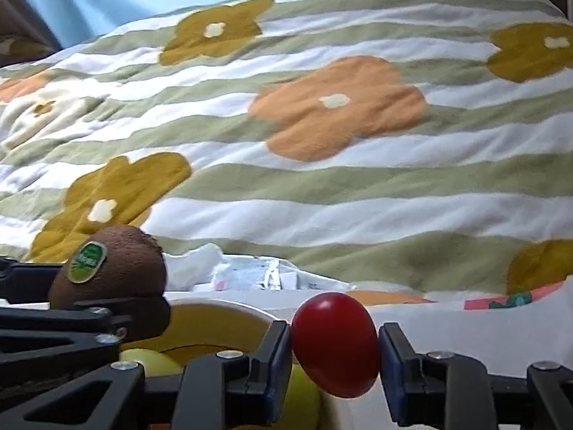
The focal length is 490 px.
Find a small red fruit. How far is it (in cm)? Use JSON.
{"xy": [336, 344], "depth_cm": 12.9}
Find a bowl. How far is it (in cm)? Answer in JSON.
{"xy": [234, 316], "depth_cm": 27.7}
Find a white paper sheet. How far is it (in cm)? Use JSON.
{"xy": [474, 333], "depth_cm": 27.5}
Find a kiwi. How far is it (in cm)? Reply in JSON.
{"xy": [107, 264], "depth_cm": 18.9}
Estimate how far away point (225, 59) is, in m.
0.963
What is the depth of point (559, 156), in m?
0.590
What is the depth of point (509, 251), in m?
0.517
